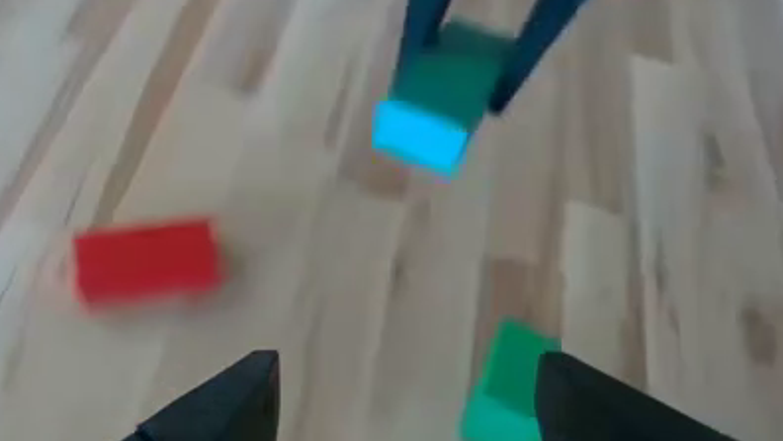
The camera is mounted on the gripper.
In image coordinates, is the red block near column 143, row 260 located right or left of the green block near column 499, row 418?
Answer: Left.
Would you say the red block near column 143, row 260 is narrower than 2.6 inches? Return a boolean.
Answer: True
With respect to the image's vertical axis, is the red block near column 143, row 260 displaced down or up from the green block near column 499, row 418?
Answer: Up.
